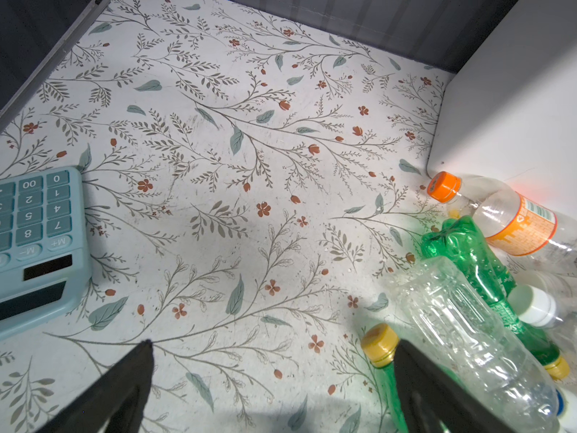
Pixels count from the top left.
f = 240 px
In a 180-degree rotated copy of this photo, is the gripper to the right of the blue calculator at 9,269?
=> no
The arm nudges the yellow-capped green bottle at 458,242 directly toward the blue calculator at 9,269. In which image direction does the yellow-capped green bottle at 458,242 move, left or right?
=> left
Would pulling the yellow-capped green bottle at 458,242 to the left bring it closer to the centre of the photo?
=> yes
